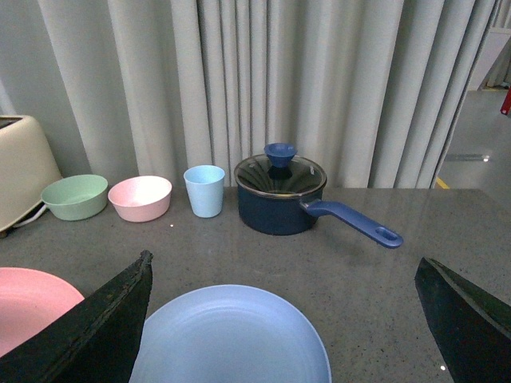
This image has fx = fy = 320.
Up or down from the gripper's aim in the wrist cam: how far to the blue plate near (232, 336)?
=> You need 10.8 inches down.
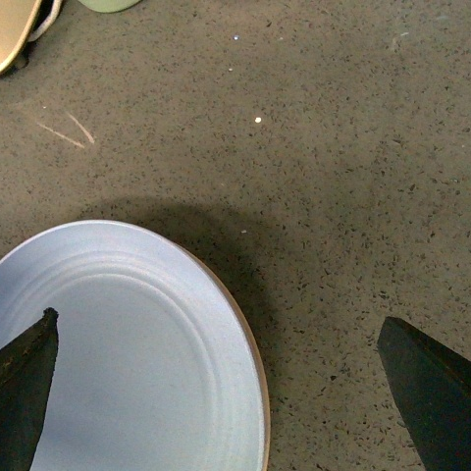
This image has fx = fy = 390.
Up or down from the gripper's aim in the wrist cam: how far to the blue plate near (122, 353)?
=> You need 4.5 inches down.
